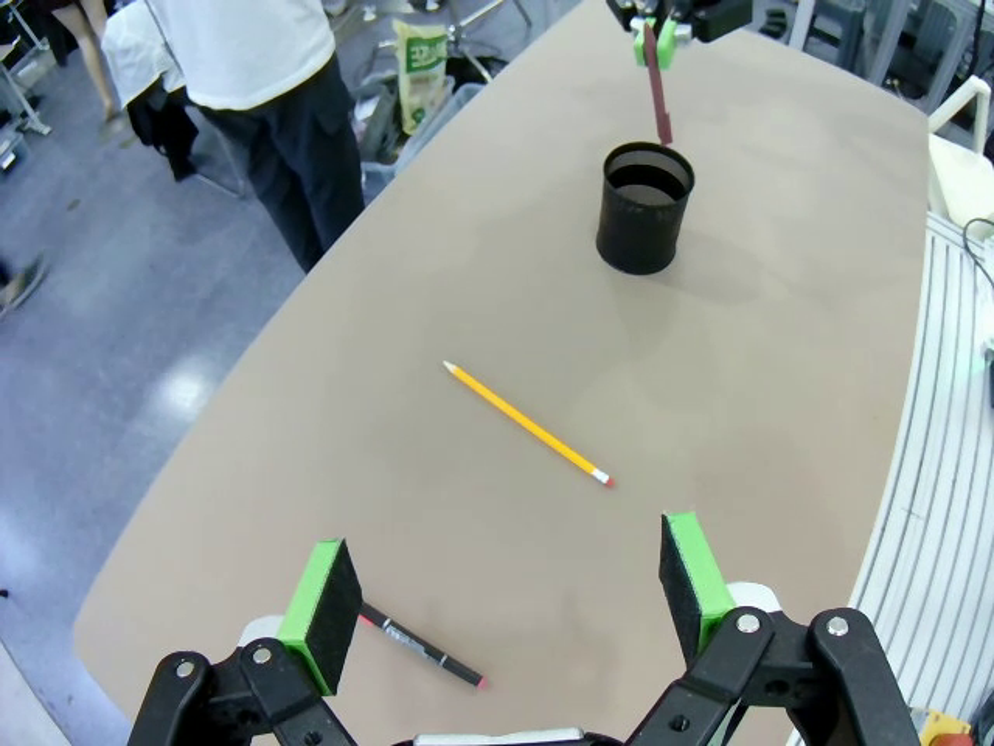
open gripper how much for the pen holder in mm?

72

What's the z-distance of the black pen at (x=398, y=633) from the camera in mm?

402

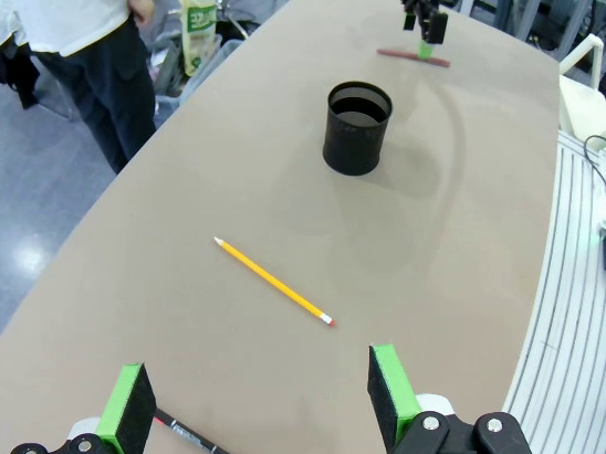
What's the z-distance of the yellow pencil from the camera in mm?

501

